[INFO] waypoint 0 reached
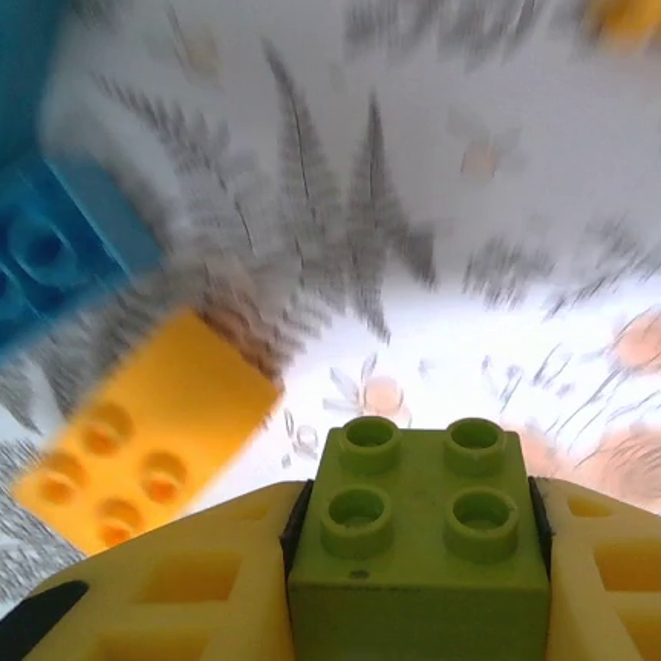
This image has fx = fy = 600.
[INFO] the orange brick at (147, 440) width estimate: 3cm
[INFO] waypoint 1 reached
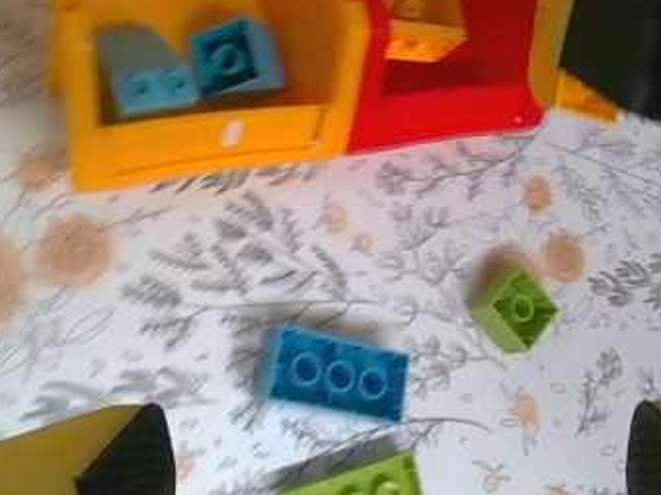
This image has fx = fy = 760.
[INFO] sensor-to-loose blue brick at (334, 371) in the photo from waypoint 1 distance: 33cm
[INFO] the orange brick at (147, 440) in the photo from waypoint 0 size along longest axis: 6cm
